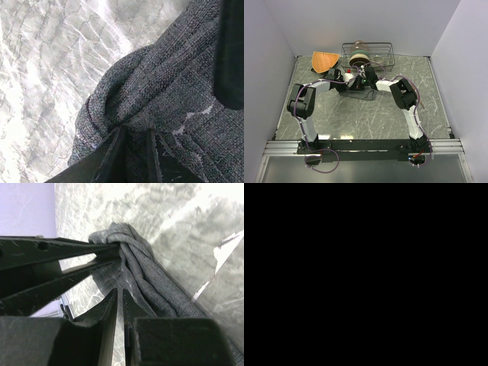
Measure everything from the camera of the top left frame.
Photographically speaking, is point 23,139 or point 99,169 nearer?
point 99,169

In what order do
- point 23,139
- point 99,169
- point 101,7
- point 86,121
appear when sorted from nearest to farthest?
point 99,169 → point 86,121 → point 101,7 → point 23,139

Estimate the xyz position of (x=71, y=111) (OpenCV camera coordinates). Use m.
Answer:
(-0.026, 0.011, 0.167)

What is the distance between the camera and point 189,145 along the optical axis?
0.138 m

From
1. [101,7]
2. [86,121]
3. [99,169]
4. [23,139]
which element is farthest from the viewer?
[23,139]

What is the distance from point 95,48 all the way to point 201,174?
0.258 feet

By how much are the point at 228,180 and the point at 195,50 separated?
0.188 feet

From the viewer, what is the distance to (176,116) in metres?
0.139

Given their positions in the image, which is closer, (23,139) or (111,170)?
(111,170)

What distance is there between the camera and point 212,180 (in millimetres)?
133

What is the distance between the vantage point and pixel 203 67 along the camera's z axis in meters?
0.133

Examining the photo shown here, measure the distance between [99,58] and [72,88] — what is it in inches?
0.84

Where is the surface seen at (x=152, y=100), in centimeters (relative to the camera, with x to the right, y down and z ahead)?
(1.4, 0.4, 14.0)

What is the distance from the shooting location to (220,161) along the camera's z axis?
0.133 meters

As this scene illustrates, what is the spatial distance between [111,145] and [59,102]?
6.0 centimetres

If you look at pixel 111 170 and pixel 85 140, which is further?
pixel 85 140

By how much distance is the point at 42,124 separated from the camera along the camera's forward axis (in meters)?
0.172

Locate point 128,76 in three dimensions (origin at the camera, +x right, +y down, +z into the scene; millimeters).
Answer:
(3, -7, 143)

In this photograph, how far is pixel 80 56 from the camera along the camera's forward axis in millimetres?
161

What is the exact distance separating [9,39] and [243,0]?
12.7 centimetres

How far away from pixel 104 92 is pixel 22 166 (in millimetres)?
76

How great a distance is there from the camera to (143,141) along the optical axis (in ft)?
0.469

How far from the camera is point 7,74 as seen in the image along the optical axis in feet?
0.562
